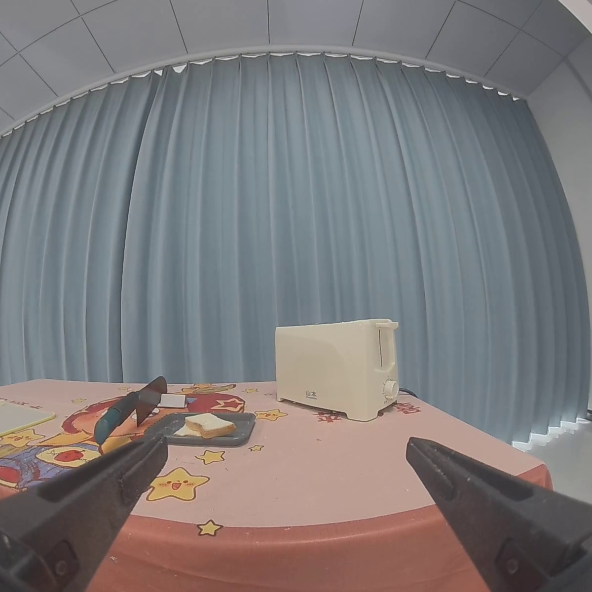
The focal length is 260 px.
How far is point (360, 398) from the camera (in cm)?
38.4
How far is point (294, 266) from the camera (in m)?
1.262
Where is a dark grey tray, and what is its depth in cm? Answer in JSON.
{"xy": [244, 425], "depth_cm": 38.0}
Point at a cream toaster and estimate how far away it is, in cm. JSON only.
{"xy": [336, 365], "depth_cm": 41.2}
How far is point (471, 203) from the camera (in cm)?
130.8
